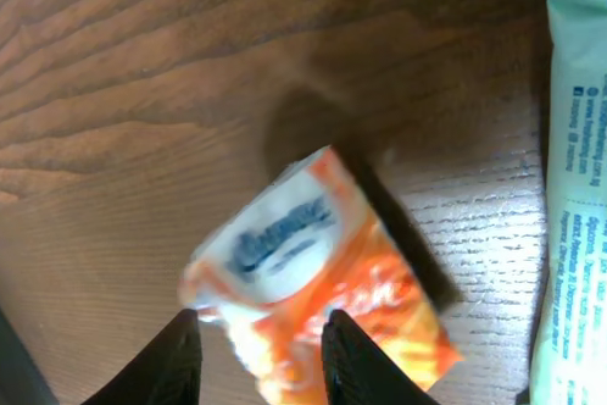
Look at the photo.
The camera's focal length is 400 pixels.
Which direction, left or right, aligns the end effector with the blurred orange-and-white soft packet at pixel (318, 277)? Right, I think.
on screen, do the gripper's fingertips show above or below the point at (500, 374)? In the picture, the gripper's fingertips are above the point at (500, 374).
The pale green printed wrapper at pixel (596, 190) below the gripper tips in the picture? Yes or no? No.
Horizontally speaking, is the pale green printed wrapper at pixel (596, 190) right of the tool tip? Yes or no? Yes.
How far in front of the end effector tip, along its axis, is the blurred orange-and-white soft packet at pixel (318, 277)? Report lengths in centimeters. 1.7 cm along the approach axis.
